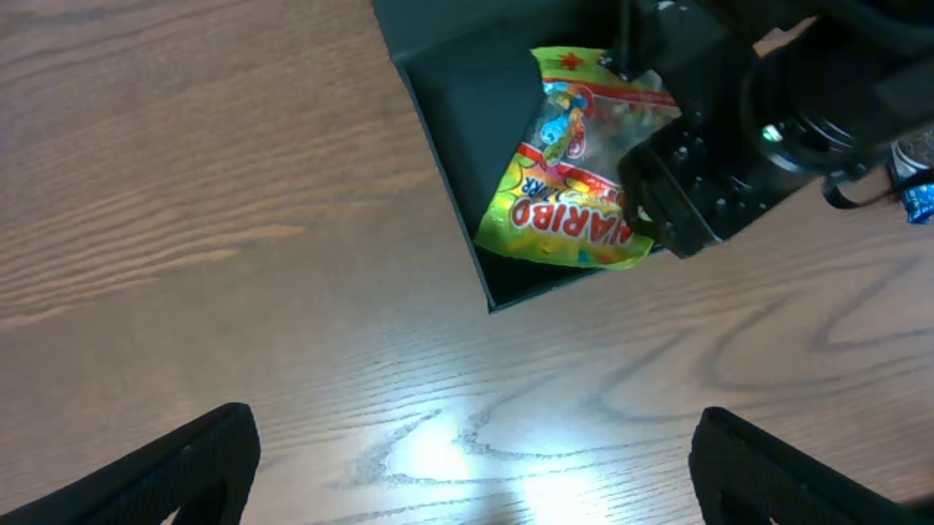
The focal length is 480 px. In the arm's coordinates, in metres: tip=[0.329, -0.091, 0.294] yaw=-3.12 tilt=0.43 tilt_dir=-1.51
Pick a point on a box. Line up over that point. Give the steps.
Box: at (458, 41)
Spot straight below the gripper: (475, 293)
Offset right in the picture ≈ -0.012 m
Offset up in the picture ≈ 0.178 m
Picture right, in the arm's axes = (cos(yaw), sin(yaw)) = (cos(-3.12), sin(-3.12)) = (-1.000, -0.022)
Picture up, in the arm's axes = (-sin(yaw), cos(yaw)) = (0.022, -1.000)
Move = offset right * picture right + offset up * picture up = -0.012 * (-1.000, -0.022) + 0.178 * (0.022, -1.000) = (0.016, -0.178) m
New position = tip + move = (0.329, -0.091) + (0.016, -0.178) = (0.345, -0.269) m
Distance to move = sqrt(0.016^2 + (-0.178)^2) = 0.179 m
Already lined up (within 0.02 m)? 0.179 >= 0.02, so no
